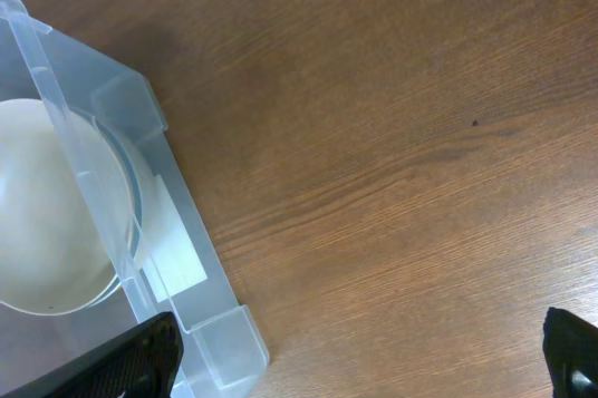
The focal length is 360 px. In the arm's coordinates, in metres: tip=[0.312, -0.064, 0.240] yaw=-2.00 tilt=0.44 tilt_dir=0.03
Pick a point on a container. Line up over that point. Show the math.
Container: pixel (56, 71)
Spot straight below the gripper: (409, 227)
Error right in the picture ~ -0.255 m
Error up in the picture ~ 0.122 m
Picture right, in the arm's axes = (cos(yaw), sin(yaw)) = (cos(-2.00), sin(-2.00)) = (-0.416, -0.909)
Picture up, in the arm's axes = (-sin(yaw), cos(yaw)) = (0.909, -0.416)
Move = error right * picture right + error up * picture up = -0.255 * (-0.416, -0.909) + 0.122 * (0.909, -0.416) = (0.217, 0.181) m
New position = tip + move = (0.312, -0.064) + (0.217, 0.181) = (0.529, 0.117) m
Distance to move = sqrt(0.217**2 + 0.181**2) = 0.283 m
Lined up before the move (within 0.02 m)? 0.283 >= 0.02, so no
